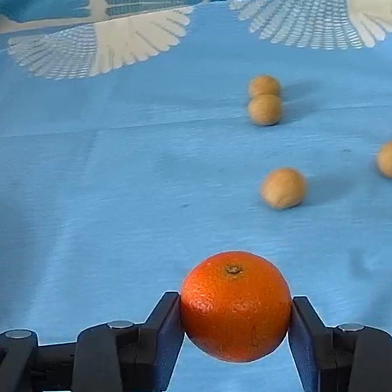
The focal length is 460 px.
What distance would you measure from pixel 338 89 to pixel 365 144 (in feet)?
0.267

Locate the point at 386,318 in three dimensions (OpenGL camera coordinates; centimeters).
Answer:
(9.9, -6.5, -22.5)

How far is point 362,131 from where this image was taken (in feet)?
1.143

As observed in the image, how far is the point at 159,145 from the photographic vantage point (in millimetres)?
380

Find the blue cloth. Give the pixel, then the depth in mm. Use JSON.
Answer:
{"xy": [117, 214], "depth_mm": 329}

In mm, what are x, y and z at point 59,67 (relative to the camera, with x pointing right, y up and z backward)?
(-162, 149, -521)

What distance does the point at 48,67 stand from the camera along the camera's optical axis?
0.523 m

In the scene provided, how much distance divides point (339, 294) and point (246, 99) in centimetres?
21.8

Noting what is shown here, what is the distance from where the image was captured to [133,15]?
562 millimetres

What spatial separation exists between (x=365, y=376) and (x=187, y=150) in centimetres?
30.3

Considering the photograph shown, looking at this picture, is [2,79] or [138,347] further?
[2,79]

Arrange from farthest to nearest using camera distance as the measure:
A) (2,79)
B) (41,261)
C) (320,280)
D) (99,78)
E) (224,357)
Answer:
(2,79) > (99,78) > (41,261) > (320,280) > (224,357)

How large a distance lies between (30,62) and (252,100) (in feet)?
0.975

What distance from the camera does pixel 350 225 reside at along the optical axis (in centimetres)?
28.2

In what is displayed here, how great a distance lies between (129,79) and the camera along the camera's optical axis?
471mm

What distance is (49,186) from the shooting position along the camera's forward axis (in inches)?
14.41

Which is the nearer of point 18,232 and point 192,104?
point 18,232

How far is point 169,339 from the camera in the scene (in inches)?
4.36
